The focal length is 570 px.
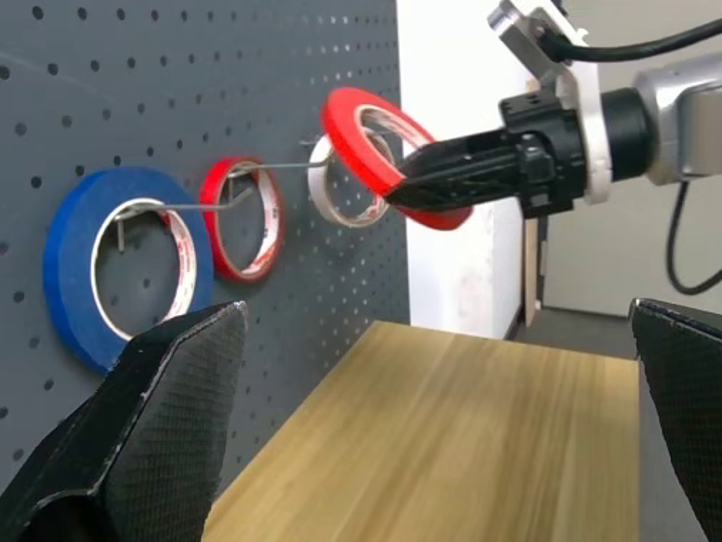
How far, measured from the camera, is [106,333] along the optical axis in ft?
0.974

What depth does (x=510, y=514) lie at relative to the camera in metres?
0.395

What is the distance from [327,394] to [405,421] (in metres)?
0.082

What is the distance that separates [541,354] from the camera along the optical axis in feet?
1.927

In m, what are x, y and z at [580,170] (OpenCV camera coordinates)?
(0.121, -0.056, 0.304)

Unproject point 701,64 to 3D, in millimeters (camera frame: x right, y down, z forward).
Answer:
(183, -111, 291)

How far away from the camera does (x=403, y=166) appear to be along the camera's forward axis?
1.119 feet

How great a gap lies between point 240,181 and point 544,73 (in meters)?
0.213

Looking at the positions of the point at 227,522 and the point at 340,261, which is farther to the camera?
the point at 340,261

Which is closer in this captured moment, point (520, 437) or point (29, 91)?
point (29, 91)

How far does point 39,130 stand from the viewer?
0.898 ft

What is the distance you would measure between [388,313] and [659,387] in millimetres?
607

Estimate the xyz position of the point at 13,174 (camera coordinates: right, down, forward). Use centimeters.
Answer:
(-16.0, -4.5, 26.5)

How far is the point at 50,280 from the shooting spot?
0.914 feet

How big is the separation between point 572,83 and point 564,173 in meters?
0.048

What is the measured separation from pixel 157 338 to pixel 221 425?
20mm

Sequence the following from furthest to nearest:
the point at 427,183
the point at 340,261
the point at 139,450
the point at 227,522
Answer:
1. the point at 340,261
2. the point at 227,522
3. the point at 427,183
4. the point at 139,450

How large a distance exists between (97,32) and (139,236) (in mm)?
109

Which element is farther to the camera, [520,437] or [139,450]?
[520,437]

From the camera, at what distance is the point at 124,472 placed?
2.48 inches

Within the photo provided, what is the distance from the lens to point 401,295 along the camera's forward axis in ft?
2.389

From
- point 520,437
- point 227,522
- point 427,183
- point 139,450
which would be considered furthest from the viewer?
point 520,437

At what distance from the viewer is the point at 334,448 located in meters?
0.467
